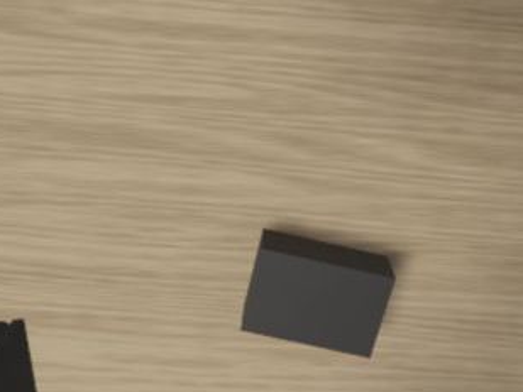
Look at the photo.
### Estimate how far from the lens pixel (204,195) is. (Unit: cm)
about 37.9cm

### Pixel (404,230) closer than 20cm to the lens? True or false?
false

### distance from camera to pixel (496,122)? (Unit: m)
about 0.359m

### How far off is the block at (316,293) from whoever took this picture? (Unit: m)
about 0.361m

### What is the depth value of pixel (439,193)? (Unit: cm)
about 37.3cm

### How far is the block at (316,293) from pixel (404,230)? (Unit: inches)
about 2.6in

